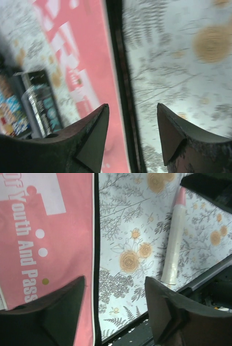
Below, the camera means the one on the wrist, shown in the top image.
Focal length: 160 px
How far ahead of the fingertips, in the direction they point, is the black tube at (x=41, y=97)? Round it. 15 cm ahead.
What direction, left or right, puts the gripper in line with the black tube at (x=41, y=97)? Left.
